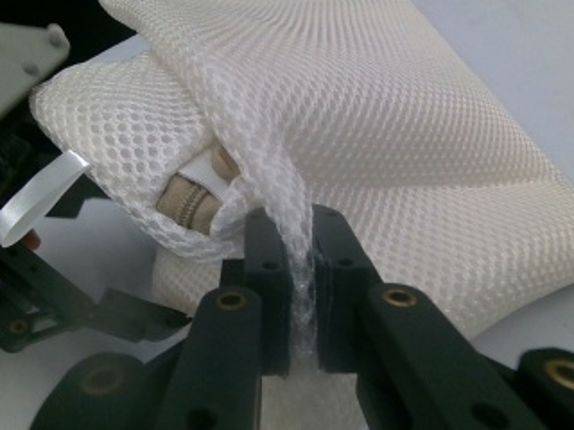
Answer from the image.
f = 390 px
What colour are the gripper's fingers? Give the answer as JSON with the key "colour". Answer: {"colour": "black"}
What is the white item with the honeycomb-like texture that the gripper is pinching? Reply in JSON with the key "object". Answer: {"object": "mesh bag"}
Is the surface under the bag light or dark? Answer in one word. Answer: Light
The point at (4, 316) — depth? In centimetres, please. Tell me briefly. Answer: 14.4 cm from the camera.
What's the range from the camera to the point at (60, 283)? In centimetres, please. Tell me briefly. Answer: That's 15.6 cm.
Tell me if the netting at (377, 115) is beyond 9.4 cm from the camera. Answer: yes
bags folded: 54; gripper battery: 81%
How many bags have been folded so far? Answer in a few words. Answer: 54 bags
